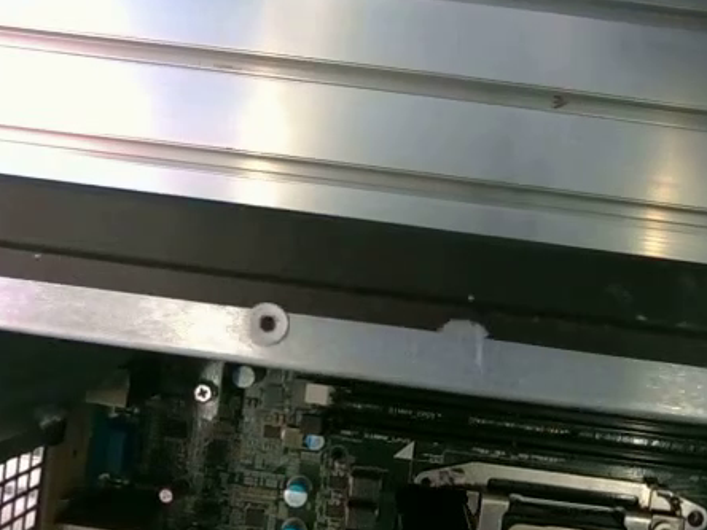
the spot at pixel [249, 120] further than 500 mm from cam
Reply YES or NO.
NO
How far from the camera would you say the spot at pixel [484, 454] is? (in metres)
0.217 m
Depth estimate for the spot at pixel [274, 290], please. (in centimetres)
7.5 cm
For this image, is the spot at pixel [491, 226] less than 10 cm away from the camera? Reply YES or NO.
NO
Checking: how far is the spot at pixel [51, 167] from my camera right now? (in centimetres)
25.6 cm
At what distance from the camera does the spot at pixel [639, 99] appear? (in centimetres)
24.3 cm
